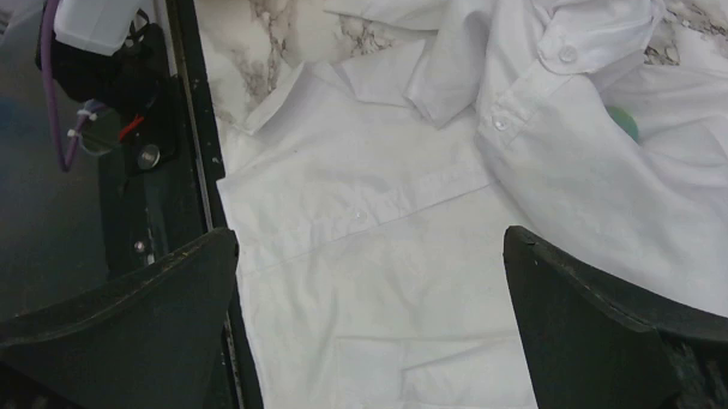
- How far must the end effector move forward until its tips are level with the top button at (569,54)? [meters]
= 0.183
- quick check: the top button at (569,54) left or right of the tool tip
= right
